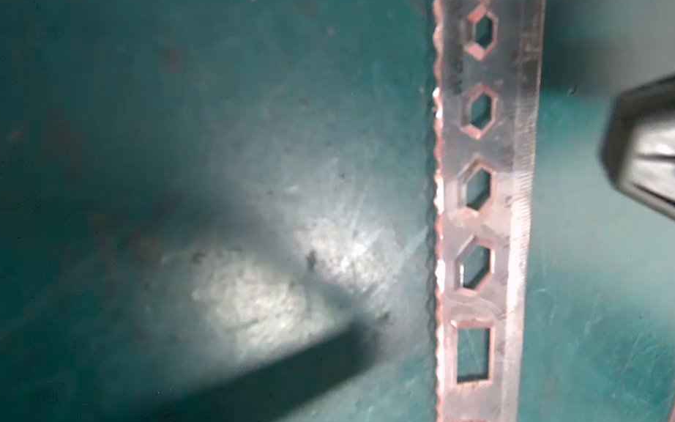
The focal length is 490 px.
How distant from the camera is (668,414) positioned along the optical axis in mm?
213

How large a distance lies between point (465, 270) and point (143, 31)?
3.07 inches

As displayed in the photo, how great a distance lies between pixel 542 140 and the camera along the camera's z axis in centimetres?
11.5

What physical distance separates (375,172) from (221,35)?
1.35 inches

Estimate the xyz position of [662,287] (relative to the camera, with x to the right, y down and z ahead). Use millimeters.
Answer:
(127, 28, 173)

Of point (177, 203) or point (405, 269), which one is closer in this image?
point (177, 203)

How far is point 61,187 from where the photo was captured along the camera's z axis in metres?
0.069

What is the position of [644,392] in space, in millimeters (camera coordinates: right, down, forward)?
(131, 72, 190)

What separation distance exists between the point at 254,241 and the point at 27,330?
0.103 ft

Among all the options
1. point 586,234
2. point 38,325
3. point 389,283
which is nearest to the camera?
point 38,325

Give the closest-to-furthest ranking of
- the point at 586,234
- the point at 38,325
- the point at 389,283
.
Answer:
1. the point at 38,325
2. the point at 389,283
3. the point at 586,234

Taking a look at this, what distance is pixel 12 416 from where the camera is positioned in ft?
0.242

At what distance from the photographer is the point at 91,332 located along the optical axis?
0.076m

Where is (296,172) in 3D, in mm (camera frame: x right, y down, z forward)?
(-6, -6, 85)

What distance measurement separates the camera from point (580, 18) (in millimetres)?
110

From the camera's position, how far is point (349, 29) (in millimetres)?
83

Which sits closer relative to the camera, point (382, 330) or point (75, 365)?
point (75, 365)

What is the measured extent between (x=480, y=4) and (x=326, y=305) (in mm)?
63

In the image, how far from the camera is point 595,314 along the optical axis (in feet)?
0.496

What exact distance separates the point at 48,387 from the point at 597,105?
0.128 m

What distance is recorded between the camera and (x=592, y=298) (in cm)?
14.7

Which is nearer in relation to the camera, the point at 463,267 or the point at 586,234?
the point at 463,267
